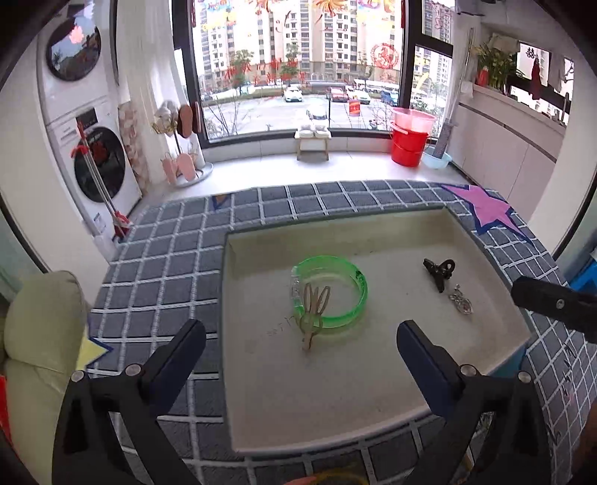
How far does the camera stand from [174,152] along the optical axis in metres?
1.47

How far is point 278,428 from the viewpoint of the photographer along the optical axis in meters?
0.14

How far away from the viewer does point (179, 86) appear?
1199 millimetres

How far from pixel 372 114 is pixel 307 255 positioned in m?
1.98

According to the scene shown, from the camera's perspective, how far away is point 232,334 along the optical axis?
18.3 centimetres

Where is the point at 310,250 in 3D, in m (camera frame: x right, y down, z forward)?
(0.011, -0.006, 0.256)

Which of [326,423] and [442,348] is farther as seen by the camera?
[326,423]

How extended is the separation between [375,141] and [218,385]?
6.810 feet

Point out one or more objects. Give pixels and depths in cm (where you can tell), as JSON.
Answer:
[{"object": "silver pendant", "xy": [461, 301], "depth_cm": 20.1}, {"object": "small stool", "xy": [312, 140], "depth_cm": 163.1}, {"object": "green bangle", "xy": [355, 295]}, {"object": "shoe rack", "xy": [179, 149], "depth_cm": 144.1}, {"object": "cream cushion", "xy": [41, 336]}, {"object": "tan loop hair clip", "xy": [312, 317], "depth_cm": 18.3}]

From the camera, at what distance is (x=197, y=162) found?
5.345ft

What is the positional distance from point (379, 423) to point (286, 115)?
201.3cm

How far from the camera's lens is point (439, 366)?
6.7cm

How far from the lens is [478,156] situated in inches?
51.75

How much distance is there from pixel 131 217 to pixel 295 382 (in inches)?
65.99

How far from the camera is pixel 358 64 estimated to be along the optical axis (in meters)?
1.34

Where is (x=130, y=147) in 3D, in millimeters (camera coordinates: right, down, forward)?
(-1226, -774, 1182)

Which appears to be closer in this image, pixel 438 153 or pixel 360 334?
pixel 360 334

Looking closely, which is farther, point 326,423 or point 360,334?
point 360,334
